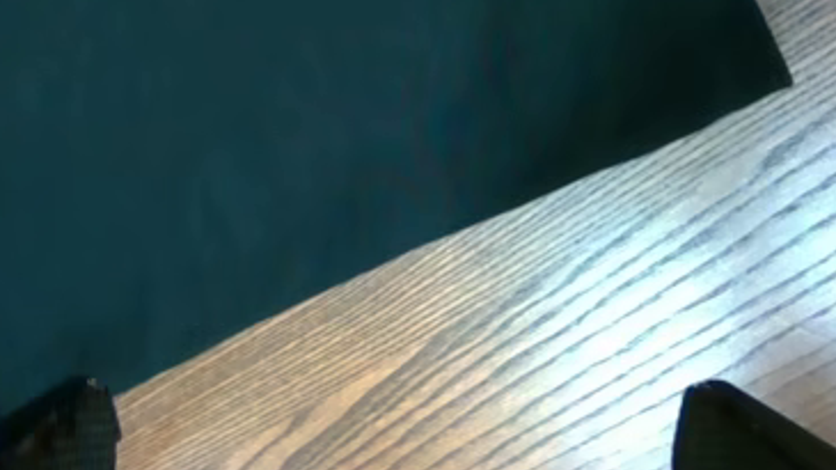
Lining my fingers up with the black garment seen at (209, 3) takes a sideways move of seventy-two millimetres left.
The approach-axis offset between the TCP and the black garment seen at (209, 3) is two hundred seven millimetres.
